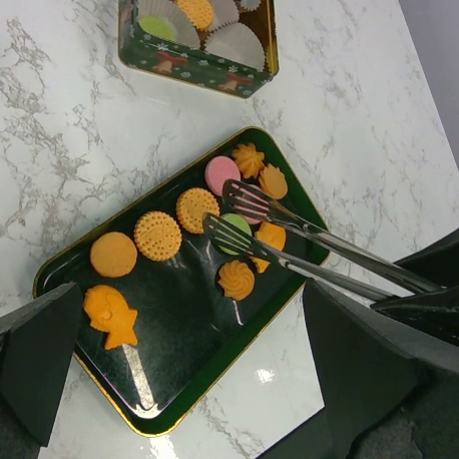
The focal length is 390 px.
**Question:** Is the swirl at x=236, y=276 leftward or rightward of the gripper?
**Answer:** The swirl at x=236, y=276 lies to the gripper's right.

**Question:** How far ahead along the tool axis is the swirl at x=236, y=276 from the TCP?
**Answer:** Looking down the gripper's axis, the fingertips are behind the swirl at x=236, y=276 by 152 mm.

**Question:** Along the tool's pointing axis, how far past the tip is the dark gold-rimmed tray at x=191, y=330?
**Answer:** Projected onto the approach axis, the distance from the fingertips to the dark gold-rimmed tray at x=191, y=330 comes to 100 mm.

